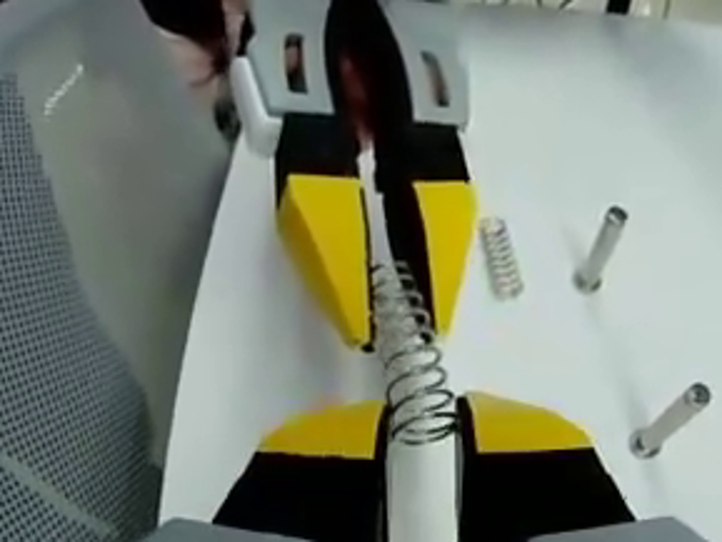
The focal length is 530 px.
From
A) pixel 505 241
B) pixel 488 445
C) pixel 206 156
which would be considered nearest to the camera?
pixel 488 445

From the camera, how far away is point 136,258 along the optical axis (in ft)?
0.91

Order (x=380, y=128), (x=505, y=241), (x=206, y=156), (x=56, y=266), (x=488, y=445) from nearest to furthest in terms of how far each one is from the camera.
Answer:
(x=488, y=445), (x=380, y=128), (x=56, y=266), (x=505, y=241), (x=206, y=156)

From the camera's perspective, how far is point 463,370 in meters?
0.26

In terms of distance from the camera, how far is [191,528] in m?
0.07

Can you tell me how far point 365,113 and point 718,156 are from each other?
13.92 inches

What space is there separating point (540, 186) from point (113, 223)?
0.903 feet

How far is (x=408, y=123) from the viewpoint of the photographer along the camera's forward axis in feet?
0.55

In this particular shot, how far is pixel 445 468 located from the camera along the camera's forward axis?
9.08 inches

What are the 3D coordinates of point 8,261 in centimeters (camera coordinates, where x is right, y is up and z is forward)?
(-16.1, -0.4, 20.4)

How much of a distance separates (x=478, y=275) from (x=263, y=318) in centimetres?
12.3

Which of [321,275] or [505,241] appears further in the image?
[505,241]

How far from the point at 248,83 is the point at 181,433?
0.553 feet

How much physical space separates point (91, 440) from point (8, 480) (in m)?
0.05

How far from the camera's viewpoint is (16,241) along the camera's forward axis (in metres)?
0.21

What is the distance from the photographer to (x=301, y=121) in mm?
158

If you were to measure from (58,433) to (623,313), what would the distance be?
0.30 metres

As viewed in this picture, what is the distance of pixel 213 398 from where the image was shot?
0.830 feet

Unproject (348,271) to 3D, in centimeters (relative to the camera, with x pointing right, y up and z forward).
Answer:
(-0.3, 0.0, 14.8)

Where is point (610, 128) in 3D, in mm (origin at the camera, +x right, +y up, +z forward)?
(209, 114, 396)

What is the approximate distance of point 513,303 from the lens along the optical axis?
28.9 centimetres

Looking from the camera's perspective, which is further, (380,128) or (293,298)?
(293,298)
